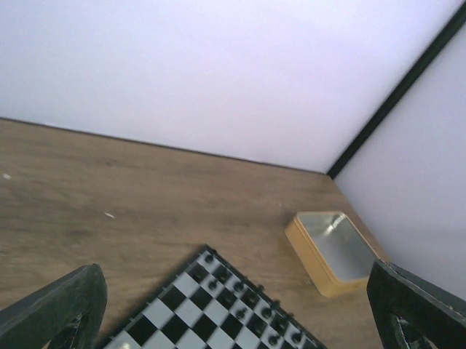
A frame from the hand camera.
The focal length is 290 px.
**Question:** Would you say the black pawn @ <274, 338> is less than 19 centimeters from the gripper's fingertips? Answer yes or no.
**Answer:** no

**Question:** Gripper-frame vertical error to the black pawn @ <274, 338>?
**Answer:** down: 34.9 centimeters

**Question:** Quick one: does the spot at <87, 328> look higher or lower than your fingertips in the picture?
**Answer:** lower

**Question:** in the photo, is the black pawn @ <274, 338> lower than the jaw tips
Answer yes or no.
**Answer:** yes

